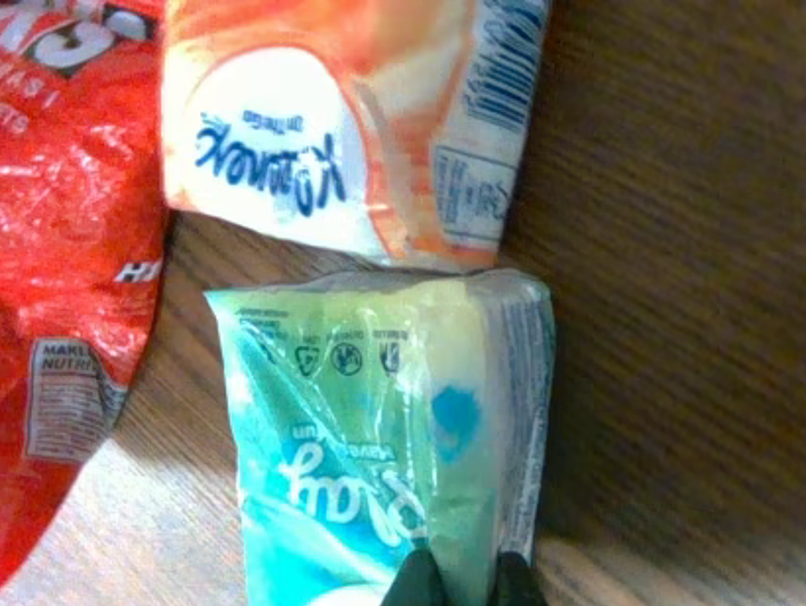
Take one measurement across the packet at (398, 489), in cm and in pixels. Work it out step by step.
Physical span ≈ 4.6 cm
Edges: (241, 492), (538, 488)
Span in the image = √((538 - 241)² + (492 - 488)²) = 297 px
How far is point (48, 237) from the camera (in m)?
0.12
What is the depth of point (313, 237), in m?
0.10
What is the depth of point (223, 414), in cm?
14.5
